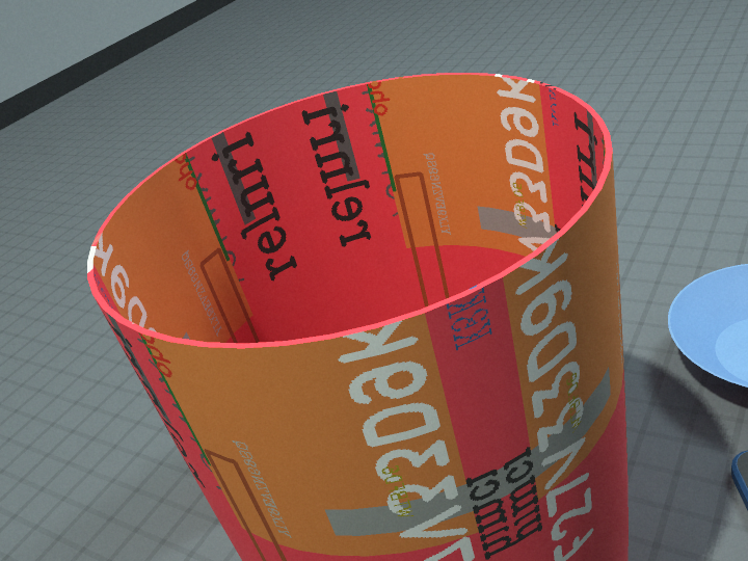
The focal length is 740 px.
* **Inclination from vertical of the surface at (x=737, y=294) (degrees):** 49
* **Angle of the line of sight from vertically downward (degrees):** 57
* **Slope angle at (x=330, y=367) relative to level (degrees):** 90
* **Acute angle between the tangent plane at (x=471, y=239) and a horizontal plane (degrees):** 90
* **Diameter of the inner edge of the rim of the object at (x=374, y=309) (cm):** 13.6
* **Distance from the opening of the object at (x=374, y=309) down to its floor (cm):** 18.6
